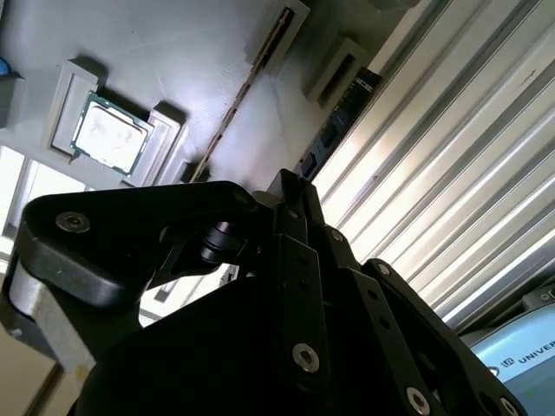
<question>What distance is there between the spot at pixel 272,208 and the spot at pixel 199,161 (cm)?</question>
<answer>The distance is about 11 cm.</answer>
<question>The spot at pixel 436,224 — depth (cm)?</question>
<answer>25 cm.</answer>
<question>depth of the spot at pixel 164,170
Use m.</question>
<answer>Approximately 0.21 m.</answer>
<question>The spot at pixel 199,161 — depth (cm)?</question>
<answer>Maybe 21 cm.</answer>
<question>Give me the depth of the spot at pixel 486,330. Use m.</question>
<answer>Around 0.28 m.</answer>
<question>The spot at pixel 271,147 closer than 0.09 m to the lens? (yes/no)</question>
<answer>No</answer>
